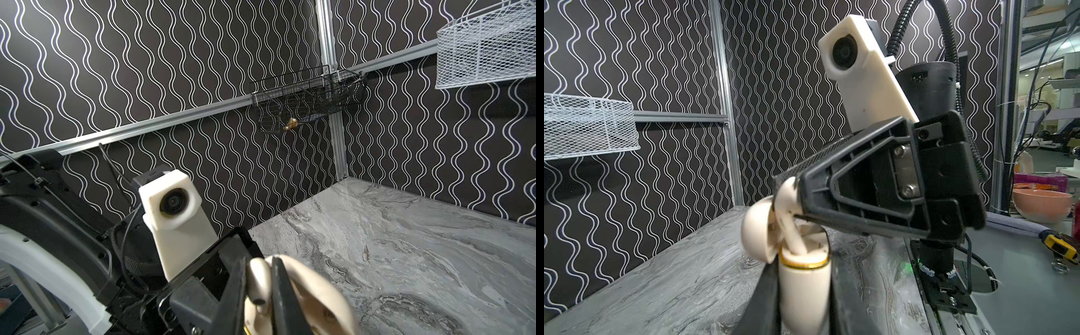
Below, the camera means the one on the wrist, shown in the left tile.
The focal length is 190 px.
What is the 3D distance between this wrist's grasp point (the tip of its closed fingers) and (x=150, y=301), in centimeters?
10.3

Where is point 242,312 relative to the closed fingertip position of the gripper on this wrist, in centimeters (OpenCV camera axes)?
(-0.4, -0.2, -3.0)

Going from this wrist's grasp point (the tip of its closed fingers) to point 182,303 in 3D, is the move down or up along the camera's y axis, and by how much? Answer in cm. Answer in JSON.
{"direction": "down", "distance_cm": 3.5}

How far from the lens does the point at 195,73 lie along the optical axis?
54.6 cm

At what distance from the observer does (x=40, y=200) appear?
22.7 centimetres

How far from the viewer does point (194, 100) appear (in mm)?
555

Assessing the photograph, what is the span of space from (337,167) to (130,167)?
78.6cm

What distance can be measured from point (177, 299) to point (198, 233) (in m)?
0.049

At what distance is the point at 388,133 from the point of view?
2.110 ft

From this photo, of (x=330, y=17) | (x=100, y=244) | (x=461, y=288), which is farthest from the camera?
(x=330, y=17)

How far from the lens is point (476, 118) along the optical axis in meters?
0.454

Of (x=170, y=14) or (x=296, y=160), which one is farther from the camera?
(x=296, y=160)

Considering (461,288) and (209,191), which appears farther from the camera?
(209,191)

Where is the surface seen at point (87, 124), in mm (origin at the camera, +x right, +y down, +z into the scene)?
(-418, -87, 458)

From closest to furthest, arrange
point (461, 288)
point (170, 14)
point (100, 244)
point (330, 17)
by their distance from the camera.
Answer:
point (100, 244), point (461, 288), point (170, 14), point (330, 17)

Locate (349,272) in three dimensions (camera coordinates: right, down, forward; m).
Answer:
(0.198, 0.222, 0.404)

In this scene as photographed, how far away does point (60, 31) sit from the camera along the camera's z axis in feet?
1.361

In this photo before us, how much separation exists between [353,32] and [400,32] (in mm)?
154

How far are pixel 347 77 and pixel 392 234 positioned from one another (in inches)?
19.80

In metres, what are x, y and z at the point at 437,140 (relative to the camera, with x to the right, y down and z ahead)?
(0.512, -0.058, 0.531)

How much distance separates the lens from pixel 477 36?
32.9 centimetres

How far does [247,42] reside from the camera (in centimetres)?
59.6

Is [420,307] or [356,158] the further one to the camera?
[356,158]

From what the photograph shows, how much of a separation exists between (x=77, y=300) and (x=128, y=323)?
0.079 m

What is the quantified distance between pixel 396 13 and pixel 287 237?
2.220 feet

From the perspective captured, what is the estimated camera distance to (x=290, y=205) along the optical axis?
777 mm

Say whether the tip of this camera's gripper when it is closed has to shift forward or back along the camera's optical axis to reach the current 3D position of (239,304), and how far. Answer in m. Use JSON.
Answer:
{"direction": "back", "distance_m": 0.029}
